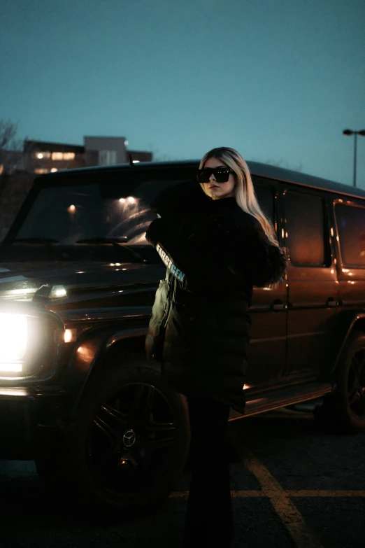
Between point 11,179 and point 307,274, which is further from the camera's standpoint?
point 11,179

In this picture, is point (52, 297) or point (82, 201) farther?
point (82, 201)

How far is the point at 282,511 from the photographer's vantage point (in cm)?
416

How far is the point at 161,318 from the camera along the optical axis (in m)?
3.20

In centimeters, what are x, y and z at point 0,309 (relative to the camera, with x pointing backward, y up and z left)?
(-356, -18, 90)

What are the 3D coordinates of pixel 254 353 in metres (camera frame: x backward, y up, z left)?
(-4.77, -0.53, -0.48)

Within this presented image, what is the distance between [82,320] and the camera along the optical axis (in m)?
3.66

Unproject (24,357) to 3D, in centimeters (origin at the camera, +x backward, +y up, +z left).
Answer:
(-357, -41, 79)

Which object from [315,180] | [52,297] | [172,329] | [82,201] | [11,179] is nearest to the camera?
[172,329]

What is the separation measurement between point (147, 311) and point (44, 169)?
2874 inches

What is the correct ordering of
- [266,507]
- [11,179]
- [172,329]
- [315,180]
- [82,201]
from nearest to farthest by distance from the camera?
[172,329]
[266,507]
[82,201]
[315,180]
[11,179]

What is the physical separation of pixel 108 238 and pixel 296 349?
5.49 feet

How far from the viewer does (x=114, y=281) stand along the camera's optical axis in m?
3.96

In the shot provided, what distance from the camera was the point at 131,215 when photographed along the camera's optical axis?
4.72m

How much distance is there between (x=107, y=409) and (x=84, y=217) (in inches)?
63.3

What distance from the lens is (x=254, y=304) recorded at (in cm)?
474

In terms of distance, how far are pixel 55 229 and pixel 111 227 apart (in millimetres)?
473

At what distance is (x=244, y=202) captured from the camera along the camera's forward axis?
3.11m

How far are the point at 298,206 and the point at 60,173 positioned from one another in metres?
1.83

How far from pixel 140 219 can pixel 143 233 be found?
0.39 feet

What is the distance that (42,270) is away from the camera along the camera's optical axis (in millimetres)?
4094

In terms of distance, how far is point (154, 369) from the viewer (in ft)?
12.9

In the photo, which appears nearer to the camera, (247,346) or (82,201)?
(247,346)
